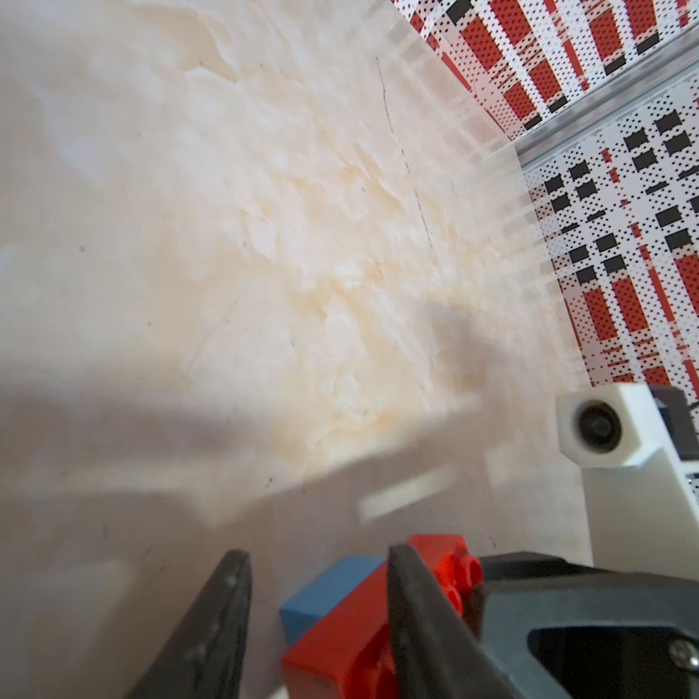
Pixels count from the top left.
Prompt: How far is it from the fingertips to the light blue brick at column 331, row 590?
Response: I'd put it at 31 millimetres.

